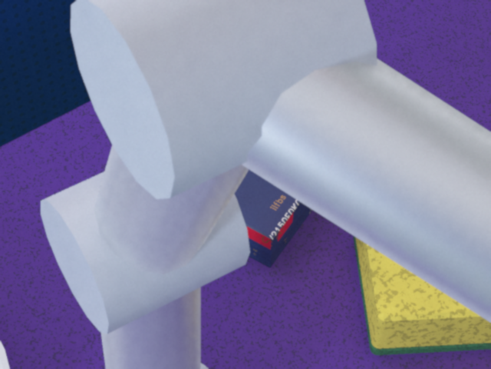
Of pixel (x=338, y=61) and pixel (x=245, y=331), nearest the camera position is pixel (x=338, y=61).
Pixel (x=338, y=61) and pixel (x=368, y=271) are 340 millimetres apart.
The camera is separated from pixel (x=250, y=176) by 656 millimetres.
The distance separating pixel (x=245, y=331) and pixel (x=443, y=348) is roughly 100 millimetres.
The front-to-back separation from pixel (x=276, y=159) back to pixel (x=7, y=297) is 345 millimetres.
The range from the camera to pixel (x=368, y=271) is 622 millimetres.
The depth of pixel (x=443, y=348) is 626 millimetres.
